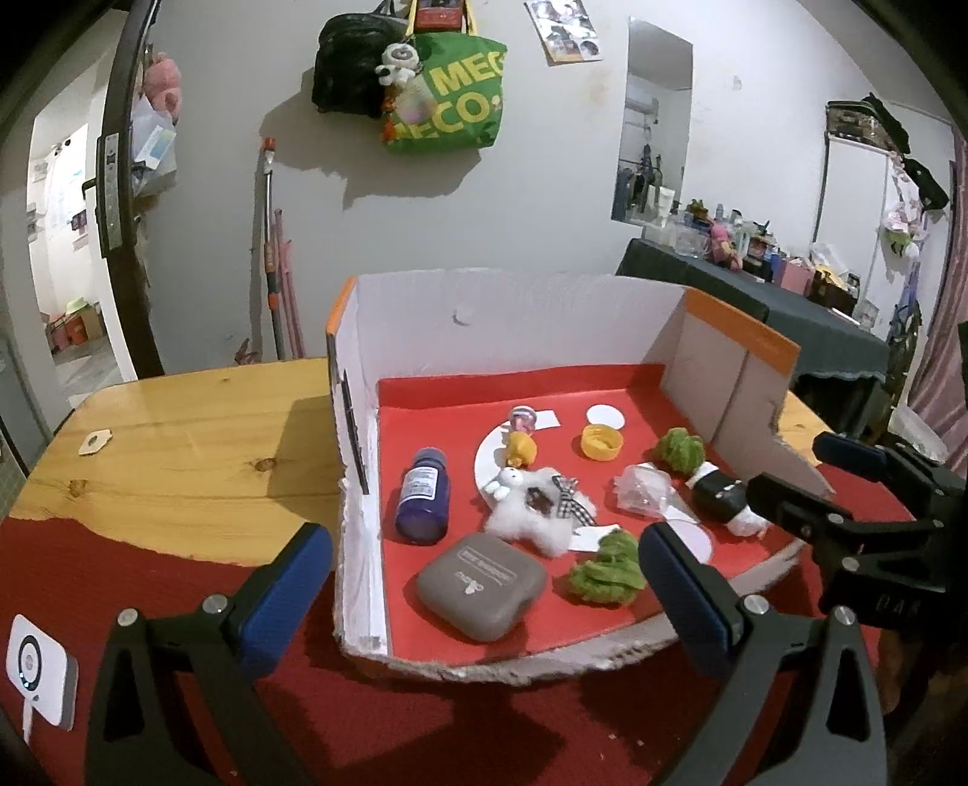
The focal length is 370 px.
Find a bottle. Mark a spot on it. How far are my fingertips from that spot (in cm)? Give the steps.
Where the fingertips would meet: at (483, 516), depth ~ 13.1 cm
Bottle: at (421, 508), depth ~ 17.4 cm
Forward = object depth - fingertip depth = 17.4 - 13.1 = 4.3 cm
Right of the fingertips ~ -3.0 cm
Down from the fingertips ~ 0.8 cm
Straight-line distance = sqrt(forward**2 + right**2 + down**2) = sqrt(4.3**2 + (-3.0)**2 + 0.8**2) = 5.3 cm
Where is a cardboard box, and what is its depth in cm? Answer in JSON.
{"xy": [552, 345], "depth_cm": 28.7}
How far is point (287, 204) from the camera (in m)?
0.884
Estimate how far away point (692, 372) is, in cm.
28.8
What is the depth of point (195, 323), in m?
1.030
